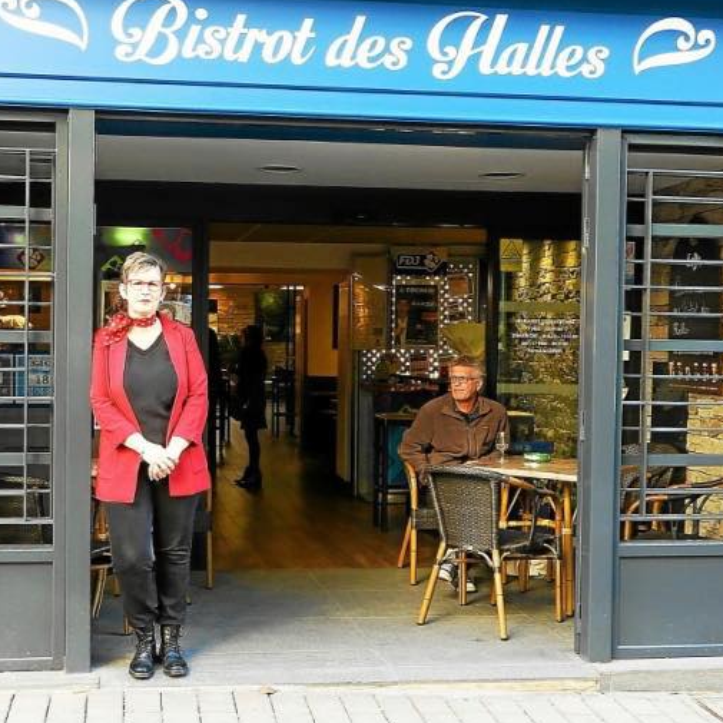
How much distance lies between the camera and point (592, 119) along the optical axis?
575 centimetres

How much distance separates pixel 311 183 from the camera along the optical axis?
8.51 meters

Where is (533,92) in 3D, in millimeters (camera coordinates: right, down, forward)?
(848, -1328, 5695)

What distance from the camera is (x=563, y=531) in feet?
22.9

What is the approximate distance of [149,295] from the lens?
5.49m

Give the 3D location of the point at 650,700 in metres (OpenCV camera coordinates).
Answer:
(1.38, 1.61, 5.62)

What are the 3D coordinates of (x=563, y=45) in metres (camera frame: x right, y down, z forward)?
(0.99, -1.56, 5.67)

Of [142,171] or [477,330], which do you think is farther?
[477,330]

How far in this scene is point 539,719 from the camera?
17.3 ft

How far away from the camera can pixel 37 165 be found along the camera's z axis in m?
6.84

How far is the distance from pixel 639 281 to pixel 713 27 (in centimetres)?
305

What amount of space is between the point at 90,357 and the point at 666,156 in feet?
11.8

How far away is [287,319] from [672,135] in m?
14.8

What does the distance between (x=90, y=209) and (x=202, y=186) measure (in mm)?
2808

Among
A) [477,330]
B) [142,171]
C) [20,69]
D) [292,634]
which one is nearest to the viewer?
[20,69]

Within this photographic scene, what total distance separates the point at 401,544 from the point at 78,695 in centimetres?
431

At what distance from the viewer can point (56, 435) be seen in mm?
5446

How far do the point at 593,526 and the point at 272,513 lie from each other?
5.23 meters

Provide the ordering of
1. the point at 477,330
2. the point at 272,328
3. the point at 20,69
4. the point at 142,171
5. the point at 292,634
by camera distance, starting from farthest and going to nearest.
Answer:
the point at 272,328 > the point at 477,330 > the point at 142,171 > the point at 292,634 > the point at 20,69

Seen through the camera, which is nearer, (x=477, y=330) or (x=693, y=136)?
(x=693, y=136)

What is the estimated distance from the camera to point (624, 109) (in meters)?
5.76

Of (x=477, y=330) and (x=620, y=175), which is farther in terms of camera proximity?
(x=477, y=330)

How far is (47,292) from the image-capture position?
798cm
